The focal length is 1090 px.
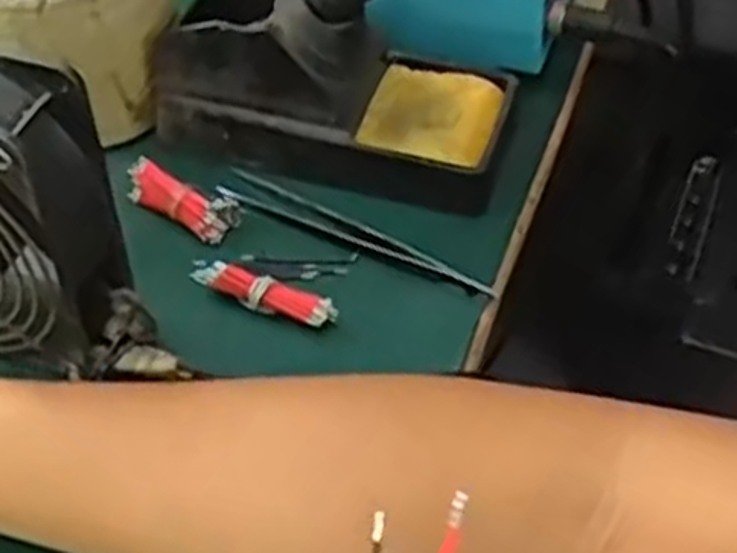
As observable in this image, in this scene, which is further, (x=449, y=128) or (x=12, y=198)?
(x=449, y=128)

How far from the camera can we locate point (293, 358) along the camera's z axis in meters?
0.422

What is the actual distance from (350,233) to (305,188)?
35 millimetres

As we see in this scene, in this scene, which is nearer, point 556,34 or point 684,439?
point 684,439

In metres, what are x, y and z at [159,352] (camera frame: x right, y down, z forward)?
(-0.078, 0.028, 0.404)

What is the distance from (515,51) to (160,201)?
0.581ft

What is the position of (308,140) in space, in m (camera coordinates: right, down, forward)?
(-0.026, -0.058, 0.465)

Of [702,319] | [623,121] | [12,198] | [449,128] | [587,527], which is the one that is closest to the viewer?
[587,527]

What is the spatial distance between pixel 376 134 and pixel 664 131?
1018 mm

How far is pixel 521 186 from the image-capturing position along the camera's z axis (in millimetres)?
476

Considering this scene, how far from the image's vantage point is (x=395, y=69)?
1.623 ft

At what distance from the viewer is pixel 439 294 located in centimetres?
43.1

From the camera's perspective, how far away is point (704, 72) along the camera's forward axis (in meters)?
1.301

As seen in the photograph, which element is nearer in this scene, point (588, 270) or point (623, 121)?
point (588, 270)

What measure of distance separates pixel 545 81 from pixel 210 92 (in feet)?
0.515

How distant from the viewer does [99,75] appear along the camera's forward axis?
18.33 inches

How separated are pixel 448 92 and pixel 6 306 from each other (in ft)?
0.701

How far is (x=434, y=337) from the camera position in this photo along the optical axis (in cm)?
41.9

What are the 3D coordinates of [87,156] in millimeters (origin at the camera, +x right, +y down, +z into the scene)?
(-95, -41, 364)

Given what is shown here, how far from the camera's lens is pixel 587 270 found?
1.110 m

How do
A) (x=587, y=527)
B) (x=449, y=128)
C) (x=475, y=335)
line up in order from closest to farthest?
(x=587, y=527) < (x=475, y=335) < (x=449, y=128)

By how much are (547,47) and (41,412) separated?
285mm

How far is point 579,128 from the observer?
4.710ft
